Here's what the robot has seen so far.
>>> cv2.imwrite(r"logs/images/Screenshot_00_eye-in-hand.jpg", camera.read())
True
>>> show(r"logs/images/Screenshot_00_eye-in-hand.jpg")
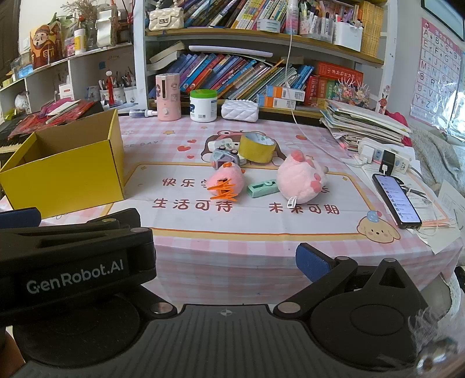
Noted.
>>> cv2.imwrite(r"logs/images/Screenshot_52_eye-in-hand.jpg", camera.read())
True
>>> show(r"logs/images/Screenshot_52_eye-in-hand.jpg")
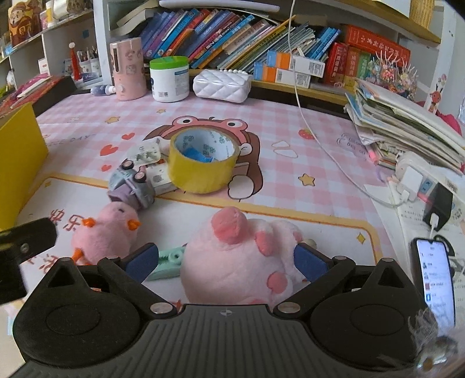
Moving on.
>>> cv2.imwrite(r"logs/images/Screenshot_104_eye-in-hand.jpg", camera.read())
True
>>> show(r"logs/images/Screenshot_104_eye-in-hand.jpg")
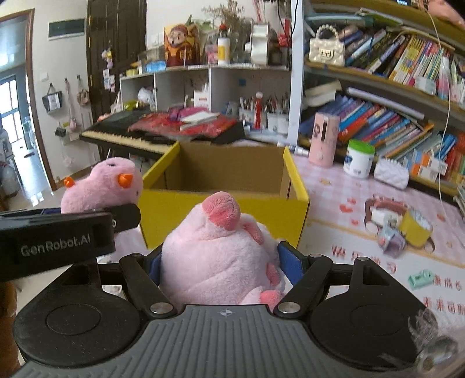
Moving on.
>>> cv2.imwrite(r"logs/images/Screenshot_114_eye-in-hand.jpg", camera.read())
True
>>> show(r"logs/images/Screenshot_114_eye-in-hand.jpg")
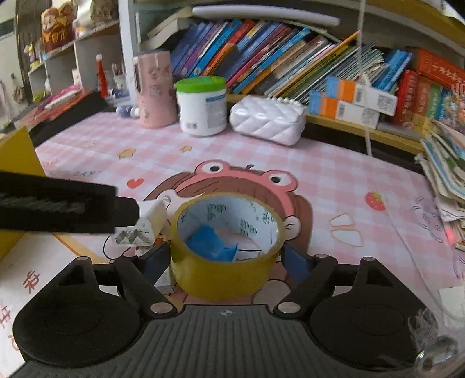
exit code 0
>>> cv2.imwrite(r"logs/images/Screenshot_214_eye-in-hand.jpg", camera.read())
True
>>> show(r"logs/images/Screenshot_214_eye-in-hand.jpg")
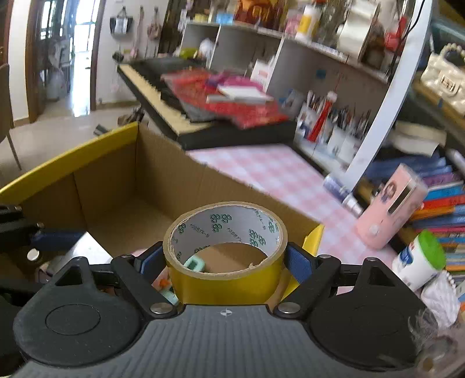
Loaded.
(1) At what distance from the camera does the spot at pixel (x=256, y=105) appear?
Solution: 56.3 cm.
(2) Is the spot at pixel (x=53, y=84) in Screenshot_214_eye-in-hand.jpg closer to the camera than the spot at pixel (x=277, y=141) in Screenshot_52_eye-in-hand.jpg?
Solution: No.
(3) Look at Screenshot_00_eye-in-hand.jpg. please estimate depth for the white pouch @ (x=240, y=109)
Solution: 68.0 cm.
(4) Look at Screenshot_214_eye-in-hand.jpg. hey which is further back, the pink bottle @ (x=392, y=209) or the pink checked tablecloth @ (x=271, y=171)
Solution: The pink checked tablecloth.
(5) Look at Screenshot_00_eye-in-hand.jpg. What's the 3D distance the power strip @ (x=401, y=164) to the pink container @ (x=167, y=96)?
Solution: 75.4 cm.
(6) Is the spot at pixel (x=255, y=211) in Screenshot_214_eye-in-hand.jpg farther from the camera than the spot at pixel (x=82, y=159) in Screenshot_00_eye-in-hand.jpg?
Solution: No.
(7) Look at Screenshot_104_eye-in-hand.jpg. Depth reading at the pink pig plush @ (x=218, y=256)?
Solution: 9.7 cm.
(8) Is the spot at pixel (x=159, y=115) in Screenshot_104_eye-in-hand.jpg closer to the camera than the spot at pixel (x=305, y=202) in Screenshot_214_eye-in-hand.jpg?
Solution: No.
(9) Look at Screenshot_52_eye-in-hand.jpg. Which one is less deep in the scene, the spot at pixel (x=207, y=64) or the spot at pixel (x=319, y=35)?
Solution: The spot at pixel (x=319, y=35).
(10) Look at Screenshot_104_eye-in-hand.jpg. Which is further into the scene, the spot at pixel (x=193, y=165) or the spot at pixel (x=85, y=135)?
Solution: The spot at pixel (x=85, y=135).
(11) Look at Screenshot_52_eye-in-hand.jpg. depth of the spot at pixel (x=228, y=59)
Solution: 52.3 cm.
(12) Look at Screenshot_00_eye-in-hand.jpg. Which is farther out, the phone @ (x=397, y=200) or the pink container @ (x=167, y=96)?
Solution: The pink container.
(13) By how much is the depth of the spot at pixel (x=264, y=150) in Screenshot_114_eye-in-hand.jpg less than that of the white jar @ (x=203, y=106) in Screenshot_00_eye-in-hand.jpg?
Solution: 31.2 cm.
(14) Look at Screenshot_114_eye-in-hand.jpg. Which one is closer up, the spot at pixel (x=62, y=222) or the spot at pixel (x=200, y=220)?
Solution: The spot at pixel (x=62, y=222).
